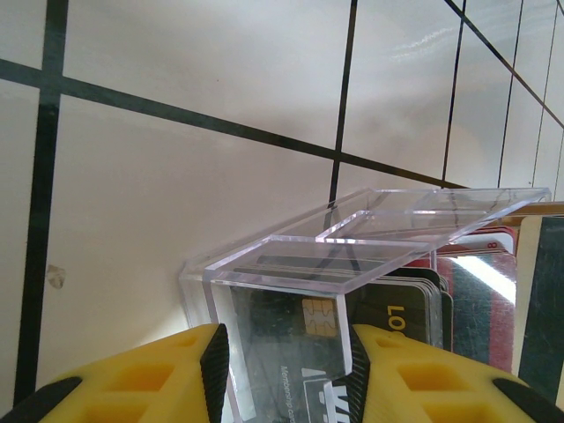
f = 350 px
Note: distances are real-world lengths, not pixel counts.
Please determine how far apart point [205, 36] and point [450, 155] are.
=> Close to 17.0 cm.
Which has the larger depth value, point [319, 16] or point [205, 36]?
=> Point [319, 16] is farther.
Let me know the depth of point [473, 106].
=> It's 22.8 cm away.
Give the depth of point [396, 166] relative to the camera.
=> Roughly 17.3 cm.
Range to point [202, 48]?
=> Approximately 10.0 cm.
